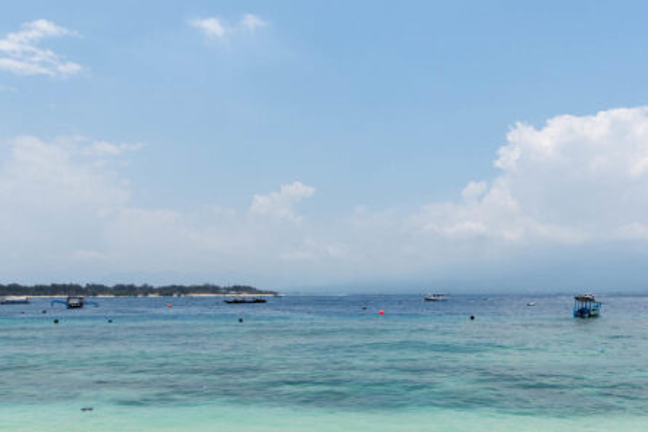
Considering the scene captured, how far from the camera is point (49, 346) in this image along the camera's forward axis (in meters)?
39.8

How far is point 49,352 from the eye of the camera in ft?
117

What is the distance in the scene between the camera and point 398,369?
86.2 ft

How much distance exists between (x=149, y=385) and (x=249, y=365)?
7.30 meters

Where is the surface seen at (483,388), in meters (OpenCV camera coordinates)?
(6.11, 6.75, 20.49)

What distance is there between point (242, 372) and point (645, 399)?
16871mm

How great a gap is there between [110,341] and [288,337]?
13889 mm

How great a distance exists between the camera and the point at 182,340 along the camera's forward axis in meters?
45.5

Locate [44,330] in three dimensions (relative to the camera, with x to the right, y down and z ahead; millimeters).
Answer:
(-27274, 12075, 57100)

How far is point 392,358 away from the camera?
1238 inches

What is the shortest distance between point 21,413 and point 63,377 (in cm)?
860

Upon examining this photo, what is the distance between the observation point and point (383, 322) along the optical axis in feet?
224

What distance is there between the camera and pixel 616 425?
14.2 meters

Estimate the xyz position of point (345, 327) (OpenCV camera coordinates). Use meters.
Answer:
(2.59, 12.81, 60.79)

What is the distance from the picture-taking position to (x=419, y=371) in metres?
25.7

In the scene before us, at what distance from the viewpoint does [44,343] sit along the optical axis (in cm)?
4214
